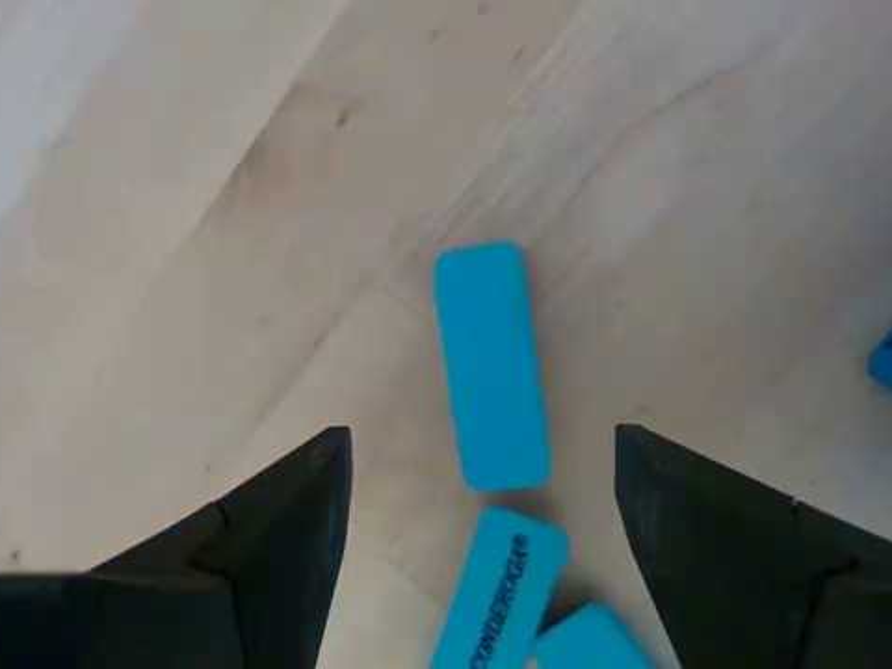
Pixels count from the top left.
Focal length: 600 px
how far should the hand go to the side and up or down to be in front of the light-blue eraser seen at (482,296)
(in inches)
0.1 inches to the right; 0.7 inches up
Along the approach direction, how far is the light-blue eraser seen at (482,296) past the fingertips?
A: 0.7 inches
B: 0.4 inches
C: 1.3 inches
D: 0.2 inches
C: 1.3 inches
